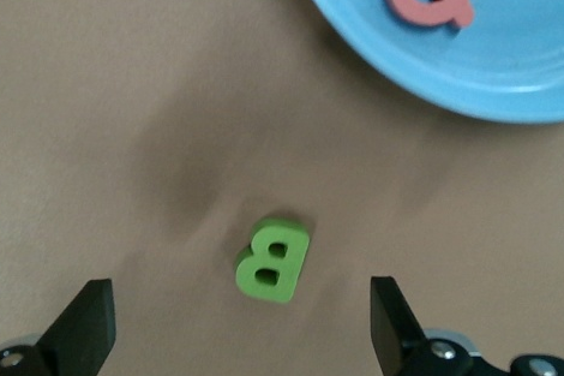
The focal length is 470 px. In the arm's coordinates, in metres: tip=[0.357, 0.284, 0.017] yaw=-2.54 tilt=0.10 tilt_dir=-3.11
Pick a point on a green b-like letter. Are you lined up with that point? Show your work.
Green b-like letter: at (268, 267)
Where the gripper would land: (240, 266)
Offset right in the picture ≈ 0.011 m
Offset up in the picture ≈ 0.000 m
Picture right, in the arm's axes = (cos(yaw), sin(yaw)) = (cos(-2.54), sin(-2.54)) = (-0.824, -0.566)
Picture up, in the arm's axes = (-sin(yaw), cos(yaw)) = (0.566, -0.824)
Move = offset right × picture right + offset up × picture up = 0.011 × (-0.824, -0.566) + 0.000 × (0.566, -0.824) = (-0.009, -0.006) m
New position = tip + move = (0.357, 0.284) + (-0.009, -0.006) = (0.348, 0.278) m
Distance to move = √((-0.009)² + (-0.006)²) = 0.011 m
Lined up (within 0.02 m)? 0.011 < 0.02, so yes
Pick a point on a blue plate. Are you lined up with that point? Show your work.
Blue plate: at (556, 48)
Where the gripper would land: (240, 266)
Offset right in the picture ≈ 0.126 m
Offset up in the picture ≈ 0.082 m
Picture right, in the arm's axes = (cos(yaw), sin(yaw)) = (cos(-2.54), sin(-2.54)) = (-0.824, -0.566)
Picture up, in the arm's axes = (-sin(yaw), cos(yaw)) = (0.566, -0.824)
Move = offset right × picture right + offset up × picture up = 0.126 × (-0.824, -0.566) + 0.082 × (0.566, -0.824) = (-0.057, -0.139) m
New position = tip + move = (0.357, 0.284) + (-0.057, -0.139) = (0.300, 0.145) m
Distance to move = √((-0.057)² + (-0.139)²) = 0.150 m
Lined up (within 0.02 m)? 0.150 ≥ 0.02, so no
